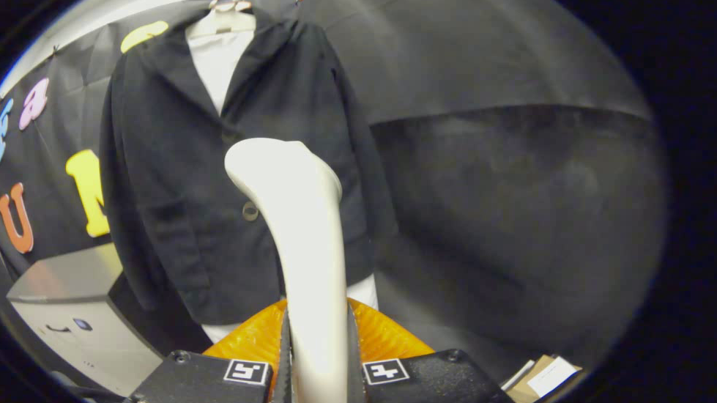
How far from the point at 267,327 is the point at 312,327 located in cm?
2.3

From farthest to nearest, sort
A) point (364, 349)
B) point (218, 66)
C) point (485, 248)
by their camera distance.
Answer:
point (485, 248) > point (218, 66) > point (364, 349)

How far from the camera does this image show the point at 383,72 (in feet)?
1.48

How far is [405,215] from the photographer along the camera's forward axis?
22.40 inches

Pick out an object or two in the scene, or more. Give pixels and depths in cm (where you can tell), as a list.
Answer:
- grey box [81,319]
- dark jacket [176,180]: 25.1 cm

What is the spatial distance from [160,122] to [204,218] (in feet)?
0.59

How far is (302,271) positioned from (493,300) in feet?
1.85

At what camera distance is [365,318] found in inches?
4.40

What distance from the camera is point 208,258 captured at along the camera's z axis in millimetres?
287

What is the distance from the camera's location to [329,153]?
0.35m

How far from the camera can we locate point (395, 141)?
1.677 ft

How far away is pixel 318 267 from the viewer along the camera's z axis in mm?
111

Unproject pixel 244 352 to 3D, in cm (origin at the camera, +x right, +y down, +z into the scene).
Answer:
(-4.4, 7.3, 7.0)

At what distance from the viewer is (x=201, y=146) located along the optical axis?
26.2 centimetres

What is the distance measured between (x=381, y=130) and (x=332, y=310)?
494 mm

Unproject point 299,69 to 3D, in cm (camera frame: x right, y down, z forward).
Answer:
(-8.7, -24.7, 31.9)

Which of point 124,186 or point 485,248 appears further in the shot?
point 485,248

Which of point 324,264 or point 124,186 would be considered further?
point 124,186
